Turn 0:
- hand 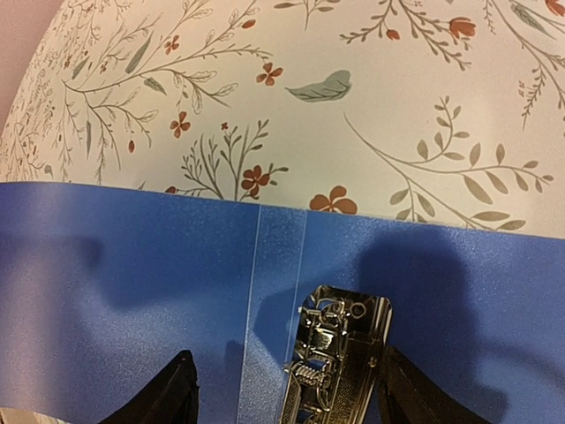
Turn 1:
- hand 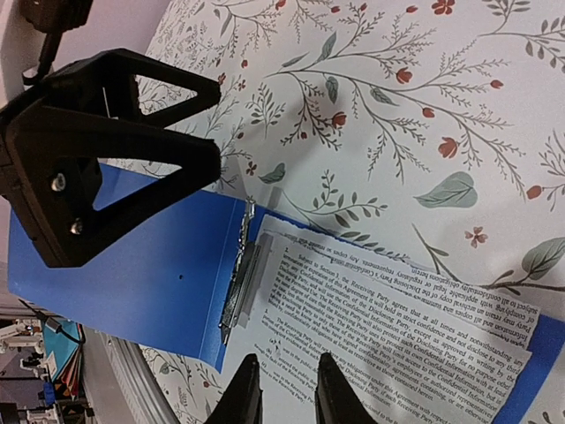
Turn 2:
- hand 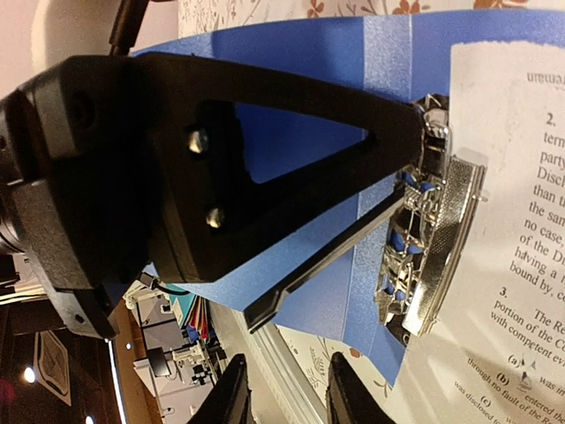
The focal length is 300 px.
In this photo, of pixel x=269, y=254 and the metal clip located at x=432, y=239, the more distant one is pixel x=269, y=254.
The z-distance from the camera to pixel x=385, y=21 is 8.7 cm.
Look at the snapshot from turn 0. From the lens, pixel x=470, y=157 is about 9.1 cm away.
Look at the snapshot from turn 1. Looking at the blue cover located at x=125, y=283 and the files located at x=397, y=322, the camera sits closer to the files.
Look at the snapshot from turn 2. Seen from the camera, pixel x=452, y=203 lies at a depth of 7.9 cm.
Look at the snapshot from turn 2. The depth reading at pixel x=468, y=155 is 7.2 cm.
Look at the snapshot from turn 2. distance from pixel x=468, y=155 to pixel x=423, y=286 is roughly 4.7 cm
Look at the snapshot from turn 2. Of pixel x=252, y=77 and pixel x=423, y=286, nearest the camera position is pixel x=252, y=77.
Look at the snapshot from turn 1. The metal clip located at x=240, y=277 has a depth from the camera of 22.1 cm.
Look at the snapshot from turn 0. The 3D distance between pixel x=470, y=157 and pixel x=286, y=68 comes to 8.5 cm.
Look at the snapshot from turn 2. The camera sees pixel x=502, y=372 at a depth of 6.8 cm.
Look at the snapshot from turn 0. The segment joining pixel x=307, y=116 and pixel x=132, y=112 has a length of 12.1 cm.
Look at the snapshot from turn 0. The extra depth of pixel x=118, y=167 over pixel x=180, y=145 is 2.2 cm.
